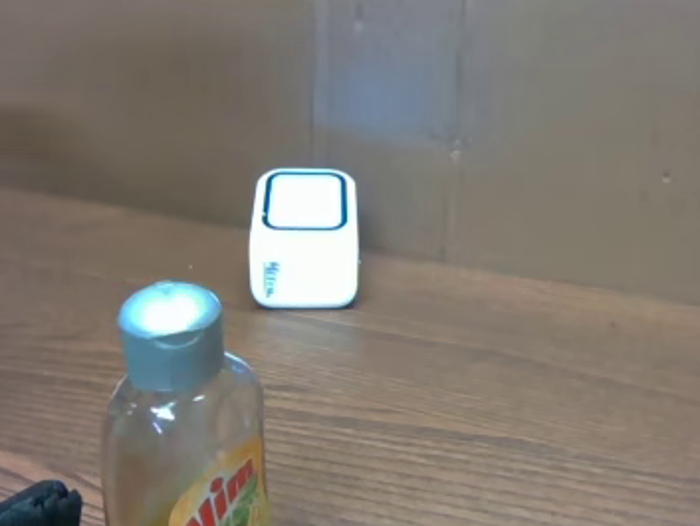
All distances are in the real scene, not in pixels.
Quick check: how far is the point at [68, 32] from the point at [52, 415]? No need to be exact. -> 49 cm
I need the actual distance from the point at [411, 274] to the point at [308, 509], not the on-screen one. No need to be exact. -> 31 cm
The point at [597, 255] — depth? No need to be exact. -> 59 cm
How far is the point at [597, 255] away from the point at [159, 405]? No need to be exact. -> 48 cm
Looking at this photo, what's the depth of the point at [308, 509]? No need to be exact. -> 34 cm
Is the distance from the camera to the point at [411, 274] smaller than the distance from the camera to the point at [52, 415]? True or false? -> false
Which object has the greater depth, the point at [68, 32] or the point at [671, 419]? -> the point at [68, 32]
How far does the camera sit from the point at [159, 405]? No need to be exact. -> 22 cm
